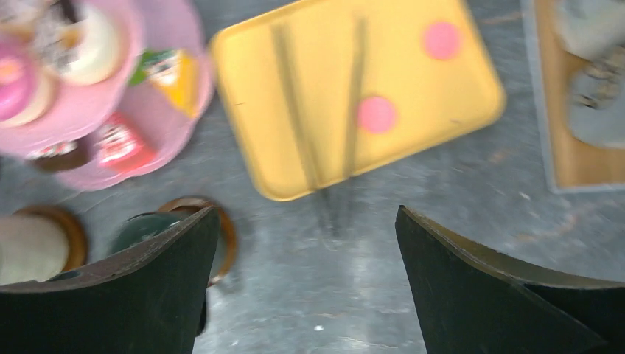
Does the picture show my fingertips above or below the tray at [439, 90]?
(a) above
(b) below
(b) below
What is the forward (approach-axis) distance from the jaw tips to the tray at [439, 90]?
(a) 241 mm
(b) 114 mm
(a) 241 mm
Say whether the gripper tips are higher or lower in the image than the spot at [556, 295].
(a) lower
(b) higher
(b) higher
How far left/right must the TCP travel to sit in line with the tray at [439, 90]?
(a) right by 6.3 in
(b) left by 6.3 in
(a) right by 6.3 in
